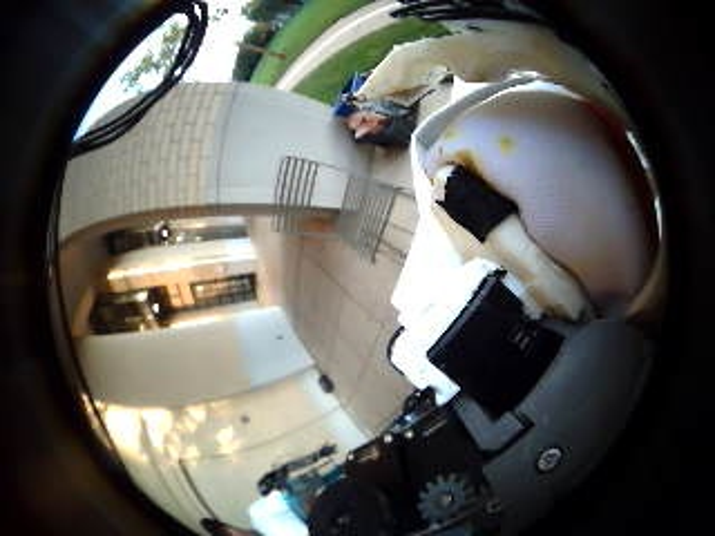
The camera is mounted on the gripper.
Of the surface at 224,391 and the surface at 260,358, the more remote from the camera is the surface at 260,358.
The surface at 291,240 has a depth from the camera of 304 centimetres.
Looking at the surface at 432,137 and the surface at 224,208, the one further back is the surface at 224,208.
